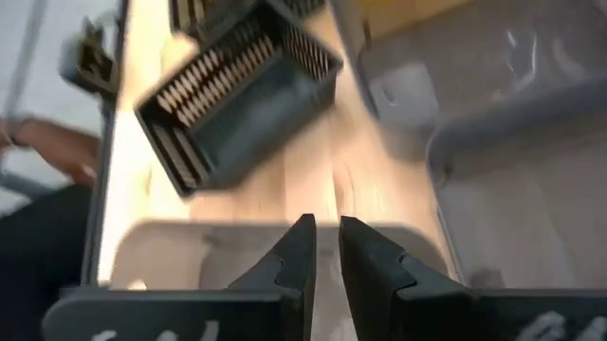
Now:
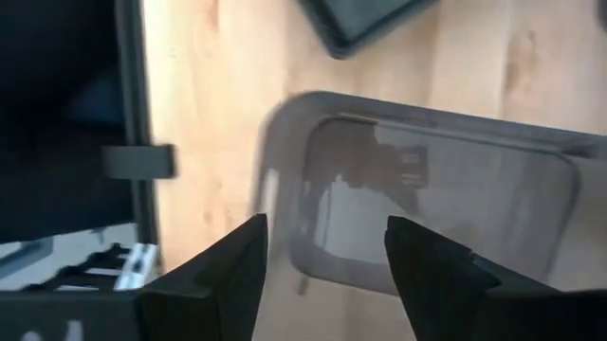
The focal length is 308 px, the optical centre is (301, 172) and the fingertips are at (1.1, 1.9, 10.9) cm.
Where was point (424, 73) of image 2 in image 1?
[280, 203]
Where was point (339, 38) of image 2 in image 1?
[183, 187]
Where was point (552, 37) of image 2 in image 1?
[360, 166]
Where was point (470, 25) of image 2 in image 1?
[306, 167]
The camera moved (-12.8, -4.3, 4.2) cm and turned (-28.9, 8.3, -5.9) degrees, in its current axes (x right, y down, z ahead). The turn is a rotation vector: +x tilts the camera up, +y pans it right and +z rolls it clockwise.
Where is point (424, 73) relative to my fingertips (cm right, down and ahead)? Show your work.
In image 1: (280, 203)
Lens distortion: small
Without the rotation = (280, 203) rotated by (28.9, -8.3, 5.9) degrees = (235, 34)
Parallax in x = 235 - 424 = -189 px
Pixels from centre = 235 - 301 = -66 px
Depth = (focal length * move right - pixels from centre * move ahead) / parallax = (308 * (-12.8) - (-66) * 4.2) / (-189) = (-3942.4 - (-277.2)) / (-189) = -3665.2 / (-189) = 19.4 cm
Right of the camera = (x - centre x) * depth / focal length = (424 - 301) * 19.4 / 308 = 7.7 cm
Down from the camera = (y - centre y) * depth / focal length = (73 - 172) * 19.4 / 308 = -6.2 cm
Offset = (right, down, depth) - fingertips = (7.7, -6.2, 19.4) - (1.1, 1.9, 10.9) = (6.6, -8.1, 8.5) cm
If I closed now, would that point be between the fingertips? no
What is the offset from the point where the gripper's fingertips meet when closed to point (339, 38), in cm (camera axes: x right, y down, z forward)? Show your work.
In image 1: (183, 187)
Lens distortion: small
Without the rotation = (183, 187) rotated by (28.9, -8.3, 5.9) degrees = (116, -3)
Parallax in x = 116 - 339 = -223 px
Pixels from centre = 116 - 301 = -185 px
Depth = (focal length * move right - pixels from centre * move ahead) / parallax = (308 * (-12.8) - (-185) * 4.2) / (-223) = (-3942.4 - (-777)) / (-223) = -3165.4 / (-223) = 14.2 cm
Right of the camera = (x - centre x) * depth / focal length = (339 - 301) * 14.2 / 308 = 1.8 cm
Down from the camera = (y - centre y) * depth / focal length = (38 - 172) * 14.2 / 308 = -6.2 cm
Offset = (right, down, depth) - fingertips = (1.8, -6.2, 14.2) - (1.1, 1.9, 10.9) = (0.7, -8.1, 3.3) cm
If I closed now, would that point be between the fingertips? no
